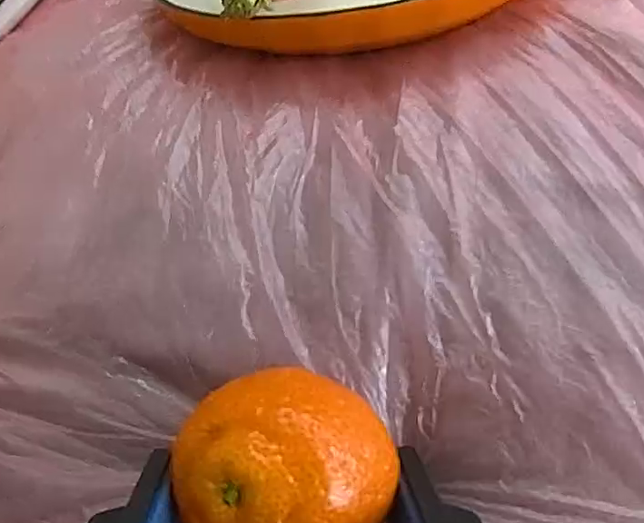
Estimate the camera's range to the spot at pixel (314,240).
Its depth is about 13.9 cm.

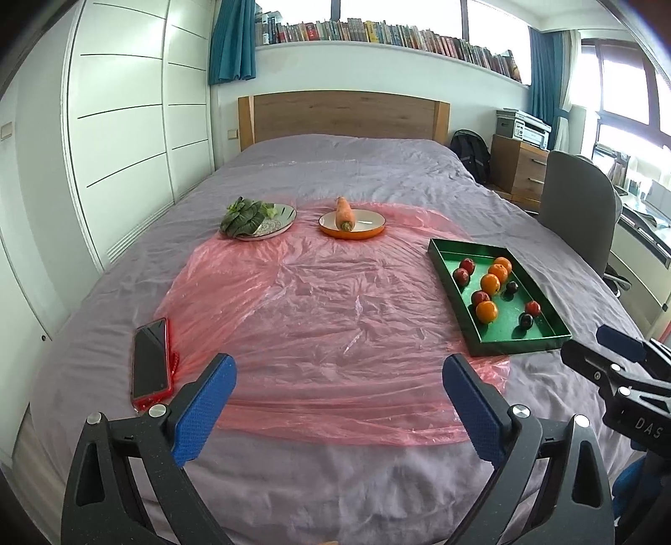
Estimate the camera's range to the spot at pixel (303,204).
Its depth is about 74.2 cm.

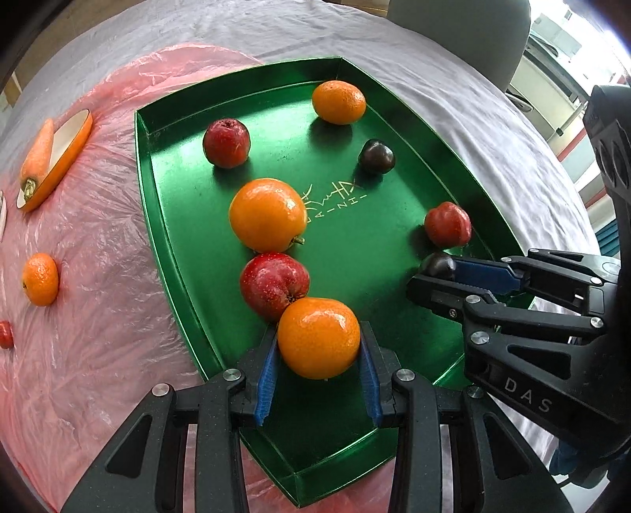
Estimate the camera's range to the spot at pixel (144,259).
Its depth is about 12.9 cm.

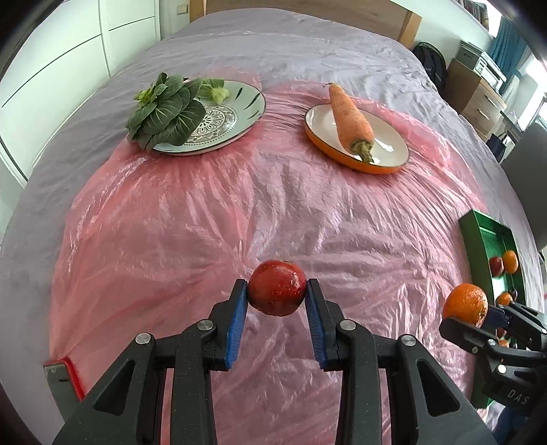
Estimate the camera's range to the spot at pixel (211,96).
Its depth is about 30.3 cm.

